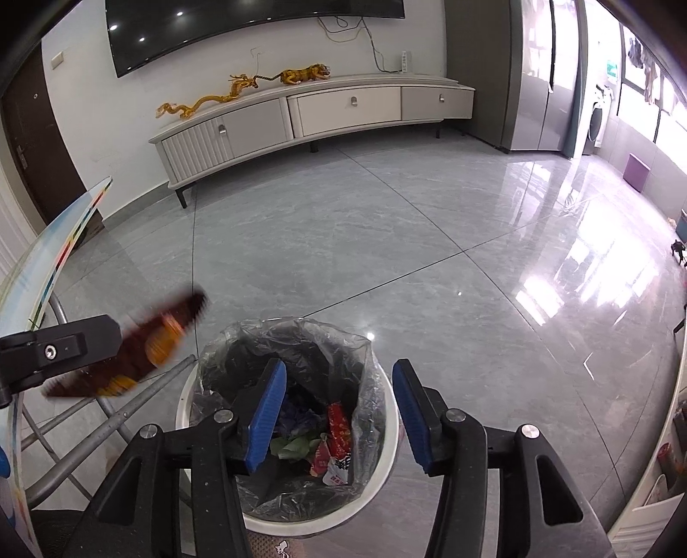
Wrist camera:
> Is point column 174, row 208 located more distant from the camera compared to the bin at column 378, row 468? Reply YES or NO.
YES
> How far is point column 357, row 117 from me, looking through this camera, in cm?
Estimated at 110 cm.
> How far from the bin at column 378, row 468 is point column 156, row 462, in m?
About 0.20 m.
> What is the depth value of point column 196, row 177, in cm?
Around 101 cm.
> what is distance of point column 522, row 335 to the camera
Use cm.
Depth: 55 cm.
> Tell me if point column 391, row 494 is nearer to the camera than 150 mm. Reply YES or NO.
NO
